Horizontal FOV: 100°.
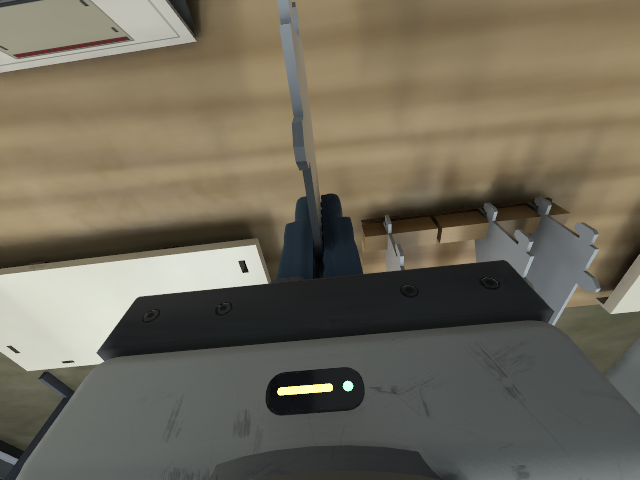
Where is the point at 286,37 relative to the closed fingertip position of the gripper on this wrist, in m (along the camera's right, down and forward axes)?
(-0.009, -0.036, -0.090)

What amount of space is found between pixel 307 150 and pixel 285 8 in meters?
0.038

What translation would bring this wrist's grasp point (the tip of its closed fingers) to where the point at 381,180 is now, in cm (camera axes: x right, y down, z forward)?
(6.2, -4.1, 10.5)

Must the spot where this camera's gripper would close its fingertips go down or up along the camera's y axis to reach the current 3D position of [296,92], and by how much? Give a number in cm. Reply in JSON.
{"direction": "up", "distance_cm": 2.6}

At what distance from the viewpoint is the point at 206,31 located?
0.198m

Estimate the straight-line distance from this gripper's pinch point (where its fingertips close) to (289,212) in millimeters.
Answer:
128

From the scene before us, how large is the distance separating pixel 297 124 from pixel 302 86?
31 millimetres

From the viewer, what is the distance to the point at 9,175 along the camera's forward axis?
10.05 inches

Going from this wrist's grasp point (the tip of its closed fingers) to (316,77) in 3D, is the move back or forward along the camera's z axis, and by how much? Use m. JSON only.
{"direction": "forward", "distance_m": 0.053}

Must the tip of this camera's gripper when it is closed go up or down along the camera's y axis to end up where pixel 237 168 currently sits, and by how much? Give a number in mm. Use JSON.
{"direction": "up", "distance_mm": 50}

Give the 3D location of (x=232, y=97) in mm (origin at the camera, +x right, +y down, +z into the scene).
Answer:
(-73, -119, 223)

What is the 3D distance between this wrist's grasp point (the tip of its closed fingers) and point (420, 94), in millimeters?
148

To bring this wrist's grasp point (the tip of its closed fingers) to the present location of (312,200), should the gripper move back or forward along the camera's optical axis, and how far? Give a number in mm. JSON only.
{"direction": "back", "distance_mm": 63}

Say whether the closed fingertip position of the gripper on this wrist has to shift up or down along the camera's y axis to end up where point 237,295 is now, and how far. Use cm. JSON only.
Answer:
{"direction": "down", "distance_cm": 3.5}

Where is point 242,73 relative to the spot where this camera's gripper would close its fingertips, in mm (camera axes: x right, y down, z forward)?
(-62, -115, 50)

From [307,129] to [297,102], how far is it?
0.018 meters

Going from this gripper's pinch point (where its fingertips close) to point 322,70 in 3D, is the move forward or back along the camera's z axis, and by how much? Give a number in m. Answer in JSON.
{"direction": "forward", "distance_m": 0.051}

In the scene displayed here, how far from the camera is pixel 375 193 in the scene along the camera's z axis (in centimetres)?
27.6

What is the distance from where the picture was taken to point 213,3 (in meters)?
0.189

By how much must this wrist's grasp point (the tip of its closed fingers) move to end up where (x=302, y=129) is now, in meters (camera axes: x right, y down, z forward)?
(-0.004, -0.013, -0.088)
